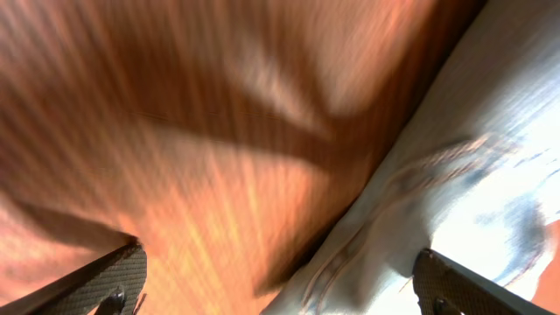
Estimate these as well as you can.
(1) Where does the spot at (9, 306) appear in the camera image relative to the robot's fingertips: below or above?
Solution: below
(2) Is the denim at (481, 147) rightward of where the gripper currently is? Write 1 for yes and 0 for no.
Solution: 1
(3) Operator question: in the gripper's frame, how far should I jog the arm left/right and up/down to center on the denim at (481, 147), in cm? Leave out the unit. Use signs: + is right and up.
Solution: [6.5, 3.6]
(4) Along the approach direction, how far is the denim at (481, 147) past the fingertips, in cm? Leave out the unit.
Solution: 1.2
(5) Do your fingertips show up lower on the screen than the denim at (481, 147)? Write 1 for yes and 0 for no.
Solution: 1
